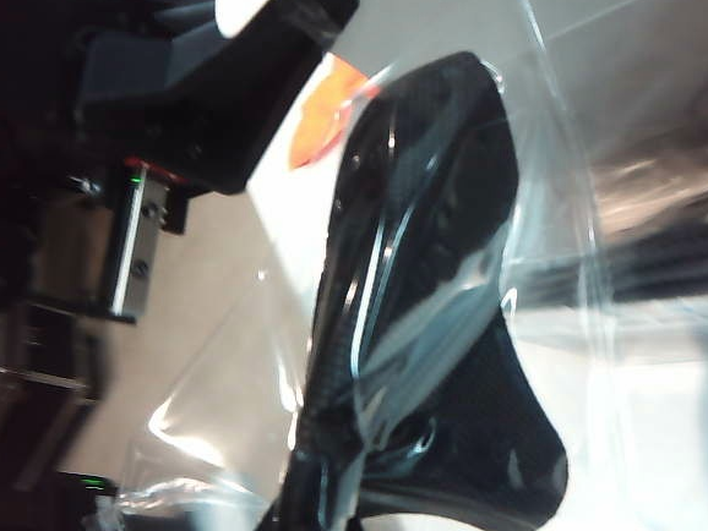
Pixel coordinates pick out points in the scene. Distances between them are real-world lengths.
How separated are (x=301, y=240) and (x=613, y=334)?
1.064 feet

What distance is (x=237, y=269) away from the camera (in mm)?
2160

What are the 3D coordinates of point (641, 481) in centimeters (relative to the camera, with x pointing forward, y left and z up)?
(26.0, -13.6, -10.2)

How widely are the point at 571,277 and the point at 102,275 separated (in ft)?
0.809

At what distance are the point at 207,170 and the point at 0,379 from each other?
250.8 centimetres

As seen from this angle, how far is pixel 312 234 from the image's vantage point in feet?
1.768

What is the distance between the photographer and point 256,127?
18.9 centimetres

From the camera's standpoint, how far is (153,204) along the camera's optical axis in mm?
193

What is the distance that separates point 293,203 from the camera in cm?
58.7

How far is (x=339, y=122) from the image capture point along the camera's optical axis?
0.548m

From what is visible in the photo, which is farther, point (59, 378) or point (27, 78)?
point (59, 378)

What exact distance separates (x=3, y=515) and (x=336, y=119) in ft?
1.389

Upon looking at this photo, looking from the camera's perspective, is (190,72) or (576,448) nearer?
(190,72)

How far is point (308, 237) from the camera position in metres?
0.542

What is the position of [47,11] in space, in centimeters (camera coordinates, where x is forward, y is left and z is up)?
(17.6, 9.5, 7.9)

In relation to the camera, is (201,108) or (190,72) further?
(201,108)

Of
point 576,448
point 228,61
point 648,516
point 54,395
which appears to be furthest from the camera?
point 54,395

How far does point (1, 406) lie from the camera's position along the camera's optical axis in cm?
227.0

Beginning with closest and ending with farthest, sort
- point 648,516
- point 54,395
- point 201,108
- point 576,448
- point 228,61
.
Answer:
point 228,61 → point 201,108 → point 648,516 → point 576,448 → point 54,395

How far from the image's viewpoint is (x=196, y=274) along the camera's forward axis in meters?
2.420

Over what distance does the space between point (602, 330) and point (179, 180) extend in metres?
0.230

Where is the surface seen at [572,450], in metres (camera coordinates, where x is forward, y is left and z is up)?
(0.289, -0.115, -0.097)

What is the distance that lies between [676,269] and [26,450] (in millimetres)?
2685
